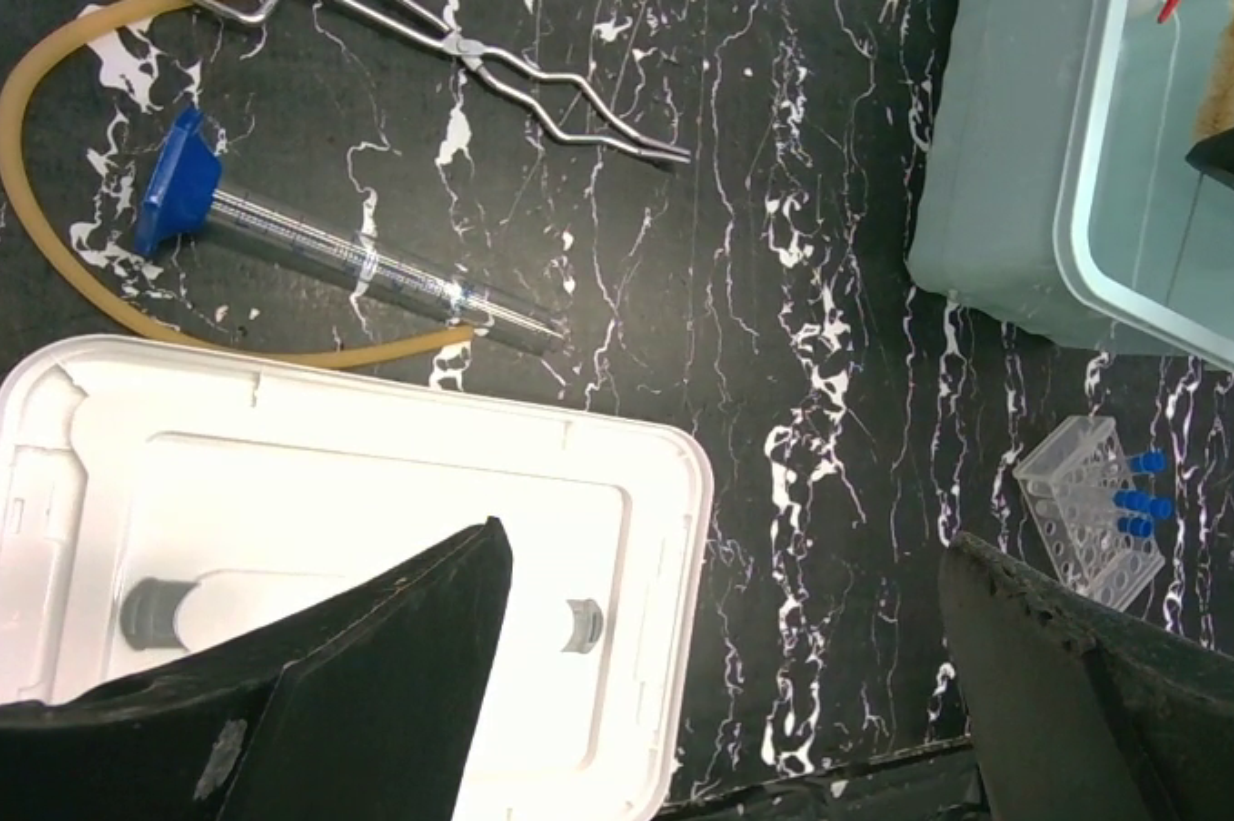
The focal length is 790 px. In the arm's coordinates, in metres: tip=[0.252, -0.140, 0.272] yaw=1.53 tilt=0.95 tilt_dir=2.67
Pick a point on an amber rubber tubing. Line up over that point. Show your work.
Amber rubber tubing: at (40, 64)
Where the gripper would land: (449, 457)
Gap right in the image ~ -0.144 m
Gap up in the image ~ 0.149 m
Image right, in the arm's axes = (cos(yaw), sin(yaw)) = (cos(1.53), sin(1.53)) = (0.041, 0.999)
Image up, in the arm's axes = (-sin(yaw), cos(yaw)) = (-0.999, 0.041)
Move = gap right * image right + gap up * image up = -0.144 * (0.041, 0.999) + 0.149 * (-0.999, 0.041) = (-0.155, -0.138) m
Goal = tip + move = (0.252, -0.140) + (-0.155, -0.138) = (0.097, -0.278) m
Length of the move = sqrt((-0.155)**2 + (-0.138)**2) = 0.208 m
Lined up already (within 0.02 m)? 0.208 >= 0.02, so no
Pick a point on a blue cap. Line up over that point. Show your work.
Blue cap: at (186, 177)
Where the gripper would land: (449, 457)
Gap right in the image ~ -0.097 m
Gap up in the image ~ 0.105 m
Image right, in the arm's axes = (cos(yaw), sin(yaw)) = (cos(1.53), sin(1.53)) = (0.041, 0.999)
Image up, in the arm's axes = (-sin(yaw), cos(yaw)) = (-0.999, 0.041)
Move = gap right * image right + gap up * image up = -0.097 * (0.041, 0.999) + 0.105 * (-0.999, 0.041) = (-0.109, -0.093) m
Goal = tip + move = (0.252, -0.140) + (-0.109, -0.093) = (0.143, -0.233) m
Length of the move = sqrt((-0.109)**2 + (-0.093)**2) = 0.143 m
Lined up already (within 0.02 m)? 0.143 >= 0.02, so no
